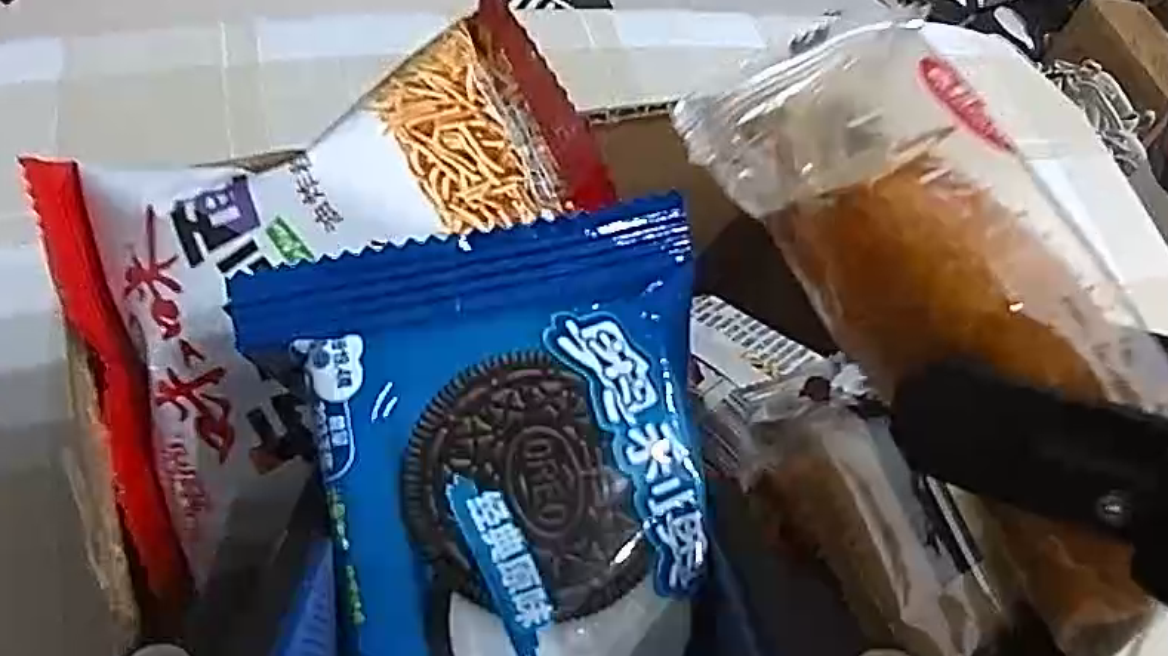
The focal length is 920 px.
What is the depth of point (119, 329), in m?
0.144
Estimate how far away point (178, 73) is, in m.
0.380
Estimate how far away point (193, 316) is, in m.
0.139
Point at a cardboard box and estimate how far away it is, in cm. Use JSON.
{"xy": [1113, 31], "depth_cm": 151.6}
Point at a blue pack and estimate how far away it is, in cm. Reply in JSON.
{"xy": [496, 393], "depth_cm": 10.8}
